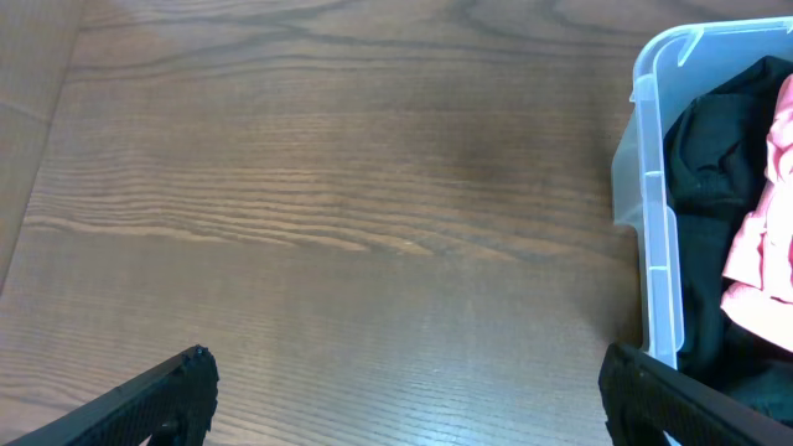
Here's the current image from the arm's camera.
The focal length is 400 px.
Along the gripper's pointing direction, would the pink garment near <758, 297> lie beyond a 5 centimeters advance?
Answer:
Yep.
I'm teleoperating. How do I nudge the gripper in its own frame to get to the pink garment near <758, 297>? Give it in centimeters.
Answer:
Right 20.5 centimeters, down 6.6 centimeters, forward 11.5 centimeters.
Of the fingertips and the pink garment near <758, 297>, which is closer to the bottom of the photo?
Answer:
The fingertips.
